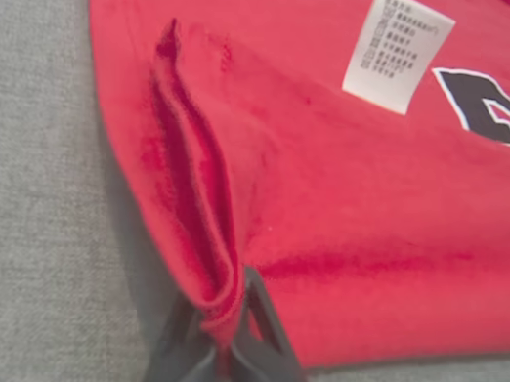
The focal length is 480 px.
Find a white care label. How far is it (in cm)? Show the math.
Location: (406, 29)
Edge pixels: (373, 103), (418, 3)
Apparent size = √((418 - 373)² + (103 - 3)²) = 110 px
Real size ≈ 3.2 cm
Depth = focal length · real size / apparent size = 480 · 3.2 / 110 = 14.0 cm
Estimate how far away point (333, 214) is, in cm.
12.8
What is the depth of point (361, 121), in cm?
15.1
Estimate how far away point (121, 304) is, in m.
0.107
